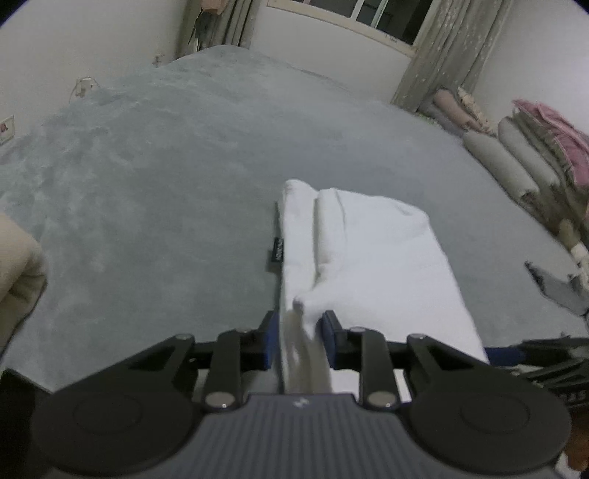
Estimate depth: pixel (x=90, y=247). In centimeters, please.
Somewhere near 16.4 cm.
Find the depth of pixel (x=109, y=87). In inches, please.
It's roughly 14.4 in from the lens.
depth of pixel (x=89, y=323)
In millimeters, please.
Around 130 mm.
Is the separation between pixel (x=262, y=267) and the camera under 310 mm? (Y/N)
Y
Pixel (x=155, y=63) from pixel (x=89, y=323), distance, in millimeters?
It comes to 2295 mm.
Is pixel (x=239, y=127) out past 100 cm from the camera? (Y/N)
N
